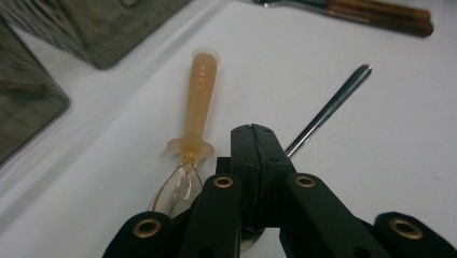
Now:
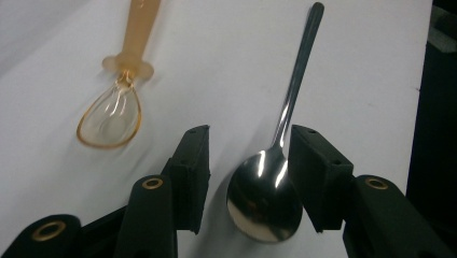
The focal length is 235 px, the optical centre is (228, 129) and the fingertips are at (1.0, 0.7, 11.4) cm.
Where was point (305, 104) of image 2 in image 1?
[365, 180]
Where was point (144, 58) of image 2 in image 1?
[204, 137]
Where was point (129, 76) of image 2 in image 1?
[192, 158]
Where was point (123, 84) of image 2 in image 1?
[186, 165]
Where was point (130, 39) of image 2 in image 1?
[192, 119]
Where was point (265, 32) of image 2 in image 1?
[315, 101]
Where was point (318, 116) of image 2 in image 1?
[382, 193]
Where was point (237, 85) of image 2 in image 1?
[294, 160]
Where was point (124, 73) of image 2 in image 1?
[187, 155]
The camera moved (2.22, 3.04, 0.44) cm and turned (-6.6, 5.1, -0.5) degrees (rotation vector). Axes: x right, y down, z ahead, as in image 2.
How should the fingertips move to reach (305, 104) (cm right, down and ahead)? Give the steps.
Match in image 1: (365, 180)
Lens distortion: small
With the camera's turn undone = (365, 180) rotated by (6.6, -5.1, 0.5) degrees = (336, 152)
Disparity in y = 152 - 104 = 48 px
Pixels from centre = 152 - 129 = 23 px
Depth = (focal length * move down - pixels from centre * move ahead) / disparity = (235 * 3.04 - 23 * 0.44) / 48 = (714.4 - 10.12) / 48 = 704.28 / 48 = 14.7 cm
Right of the camera = (x - centre x) * depth / focal length = (305 - 228) * 14.7 / 235 = 4.8 cm
Down from the camera = (y - centre y) * depth / focal length = (104 - 129) * 14.7 / 235 = -1.6 cm
Offset = (right, down, depth) - fingertips = (4.8, -1.6, 14.7) - (1.0, 0.7, 11.4) = (3.8, -2.3, 3.3) cm
If I closed now, would that point be between the fingertips? no
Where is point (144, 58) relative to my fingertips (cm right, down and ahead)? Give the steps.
Match in image 1: (204, 137)
Lens distortion: small
With the camera's turn undone = (204, 137) rotated by (6.6, -5.1, 0.5) degrees = (183, 109)
Disparity in y = 109 - 58 = 51 px
Pixels from centre = 109 - 129 = -20 px
Depth = (focal length * move down - pixels from centre * move ahead) / disparity = (235 * 3.04 - (-20) * 0.44) / 51 = (714.4 - (-8.8)) / 51 = 723.2 / 51 = 14.2 cm
Right of the camera = (x - centre x) * depth / focal length = (144 - 228) * 14.2 / 235 = -5.1 cm
Down from the camera = (y - centre y) * depth / focal length = (58 - 129) * 14.2 / 235 = -4.3 cm
Offset = (right, down, depth) - fingertips = (-5.1, -4.3, 14.2) - (1.0, 0.7, 11.4) = (-6.1, -5.0, 2.8) cm
If I closed now, would that point be between the fingertips? no
